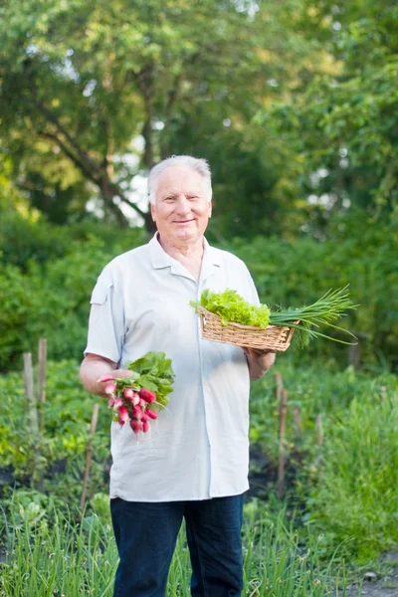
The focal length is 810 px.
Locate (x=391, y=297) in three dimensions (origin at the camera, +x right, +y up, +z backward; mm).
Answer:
(2321, 18, -9734)

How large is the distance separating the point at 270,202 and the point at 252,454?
12184mm

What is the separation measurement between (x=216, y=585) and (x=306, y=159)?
7574 mm

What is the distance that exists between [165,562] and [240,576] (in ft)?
0.99

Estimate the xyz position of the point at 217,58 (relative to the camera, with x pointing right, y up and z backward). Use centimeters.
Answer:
(33, 435, -1462)

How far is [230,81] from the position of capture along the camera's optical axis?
50.5ft

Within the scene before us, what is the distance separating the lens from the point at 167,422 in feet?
8.41

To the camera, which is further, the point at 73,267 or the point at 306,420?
the point at 73,267

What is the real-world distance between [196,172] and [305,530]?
270 cm

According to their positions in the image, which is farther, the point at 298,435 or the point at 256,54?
the point at 256,54

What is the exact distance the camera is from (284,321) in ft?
8.78

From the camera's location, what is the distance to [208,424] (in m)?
2.59

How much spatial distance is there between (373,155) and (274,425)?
3683mm

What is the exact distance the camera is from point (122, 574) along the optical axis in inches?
99.8

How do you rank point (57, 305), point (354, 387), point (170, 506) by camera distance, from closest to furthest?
point (170, 506)
point (354, 387)
point (57, 305)

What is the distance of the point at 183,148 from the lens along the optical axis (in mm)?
16922

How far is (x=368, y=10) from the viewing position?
37.3ft

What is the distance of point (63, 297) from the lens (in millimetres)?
10266

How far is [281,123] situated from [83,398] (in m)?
4.20

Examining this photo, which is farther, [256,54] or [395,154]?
[256,54]

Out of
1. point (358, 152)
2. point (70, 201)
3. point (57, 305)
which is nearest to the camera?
point (358, 152)

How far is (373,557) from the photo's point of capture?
13.9 ft

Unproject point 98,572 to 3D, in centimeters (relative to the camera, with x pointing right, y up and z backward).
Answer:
(-40, -108, -317)
